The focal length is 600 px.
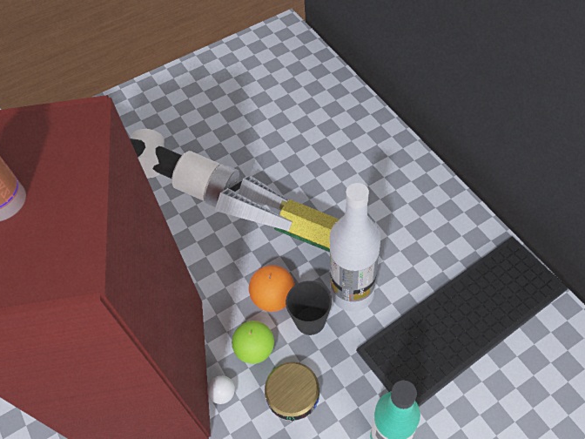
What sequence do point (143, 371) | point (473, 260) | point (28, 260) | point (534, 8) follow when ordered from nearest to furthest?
point (28, 260) < point (143, 371) < point (534, 8) < point (473, 260)

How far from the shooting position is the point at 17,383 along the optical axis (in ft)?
2.051

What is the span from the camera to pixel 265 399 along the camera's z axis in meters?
0.950

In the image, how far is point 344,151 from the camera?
1211mm

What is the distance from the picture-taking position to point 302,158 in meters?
1.208

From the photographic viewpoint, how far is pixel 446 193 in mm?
1141

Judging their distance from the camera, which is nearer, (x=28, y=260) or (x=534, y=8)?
(x=28, y=260)

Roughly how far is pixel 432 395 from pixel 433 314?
0.133 m

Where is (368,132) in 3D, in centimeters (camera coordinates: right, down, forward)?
(15.8, -18.0, 123.5)

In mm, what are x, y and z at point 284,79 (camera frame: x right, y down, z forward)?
(-18, -311, 1332)

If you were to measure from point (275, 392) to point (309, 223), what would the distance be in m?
0.274

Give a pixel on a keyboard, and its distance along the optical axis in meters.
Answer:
(461, 320), 0.981 meters

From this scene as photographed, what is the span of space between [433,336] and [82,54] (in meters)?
2.234

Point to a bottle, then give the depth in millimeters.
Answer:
[396, 413], 739 millimeters

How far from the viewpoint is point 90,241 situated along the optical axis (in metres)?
0.534

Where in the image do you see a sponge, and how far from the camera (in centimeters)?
[308,225], 99.1 centimeters

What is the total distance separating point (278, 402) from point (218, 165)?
40.9cm

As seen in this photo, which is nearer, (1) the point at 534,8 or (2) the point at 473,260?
(1) the point at 534,8

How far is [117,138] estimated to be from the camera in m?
0.631

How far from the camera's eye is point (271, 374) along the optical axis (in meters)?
0.937
